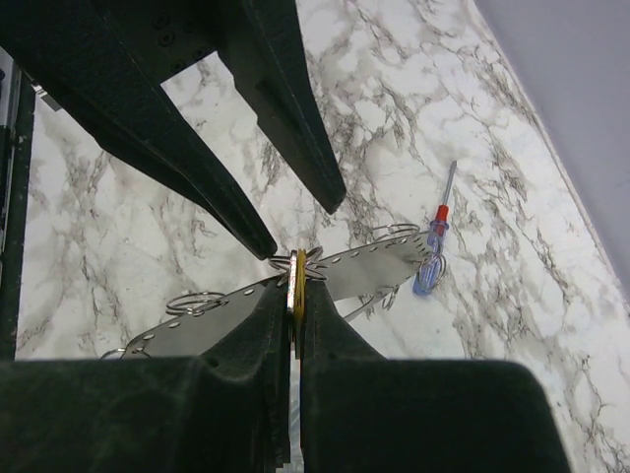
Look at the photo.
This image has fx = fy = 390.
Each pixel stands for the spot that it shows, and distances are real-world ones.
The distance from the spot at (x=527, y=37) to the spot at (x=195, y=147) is 26.1 in.
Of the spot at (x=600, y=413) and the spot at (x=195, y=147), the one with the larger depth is the spot at (x=600, y=413).
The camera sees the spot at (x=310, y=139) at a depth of 4.7 in.
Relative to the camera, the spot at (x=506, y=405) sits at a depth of 1.2 in.
